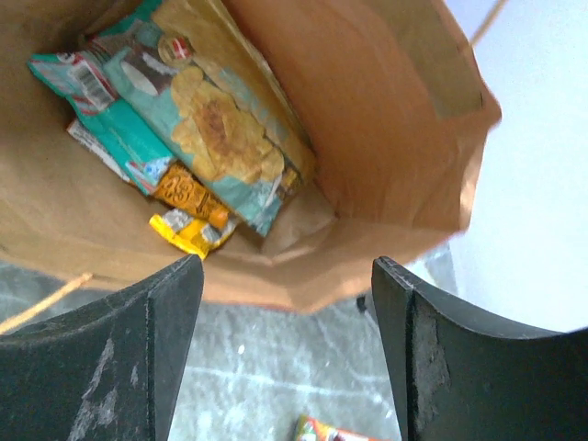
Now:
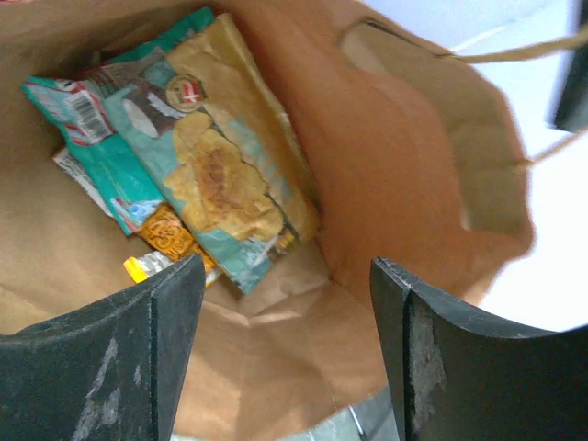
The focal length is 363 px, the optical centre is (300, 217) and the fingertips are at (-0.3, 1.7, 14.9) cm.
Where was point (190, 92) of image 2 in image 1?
[179, 48]
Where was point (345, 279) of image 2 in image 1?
[350, 209]
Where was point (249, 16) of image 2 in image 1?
out of view
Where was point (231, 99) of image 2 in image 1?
[217, 51]
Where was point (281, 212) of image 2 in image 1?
[281, 152]
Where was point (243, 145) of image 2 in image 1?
[235, 93]
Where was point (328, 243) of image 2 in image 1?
[326, 180]
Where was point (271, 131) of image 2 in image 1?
[256, 78]
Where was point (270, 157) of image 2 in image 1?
[261, 101]
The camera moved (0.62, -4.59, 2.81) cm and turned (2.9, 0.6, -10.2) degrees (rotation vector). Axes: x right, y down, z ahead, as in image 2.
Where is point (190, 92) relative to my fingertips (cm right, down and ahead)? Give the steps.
Same point in image 1: (179, 48)
Lens distortion: small
With the camera's turn undone = (179, 48) rotated by (-2.9, -0.6, 10.2) degrees = (207, 51)
Shift in y = 51 - 92 = -41 px
Pixels from centre = 51 - 217 = -166 px
Depth = (focal length × move down - pixels from centre × move ahead) / shift = (363 × (-4.59) - (-166) × 2.81) / (-41) = (-1666.17 - (-466.46)) / (-41) = -1199.71 / (-41) = 29.3 cm
Right of the camera ≈ -9.0 cm
Down from the camera ≈ -10.2 cm
Offset = (right, down, depth) - fingertips = (-9.0, -10.2, 29.3) - (-0.3, 1.7, 14.9) = (-8.7, -11.9, 14.4) cm
Between the fingers? no
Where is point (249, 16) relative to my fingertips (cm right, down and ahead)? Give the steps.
Same point in image 1: out of view, so can't triangulate
Depth by eye ≈ 27.6 cm
Right of the camera ≈ -4.0 cm
Down from the camera ≈ -15.5 cm
Offset = (right, down, depth) - fingertips = (-4.0, -15.5, 27.6) - (-0.3, 1.7, 14.9) = (-3.7, -17.2, 12.7) cm
Between the fingers? no
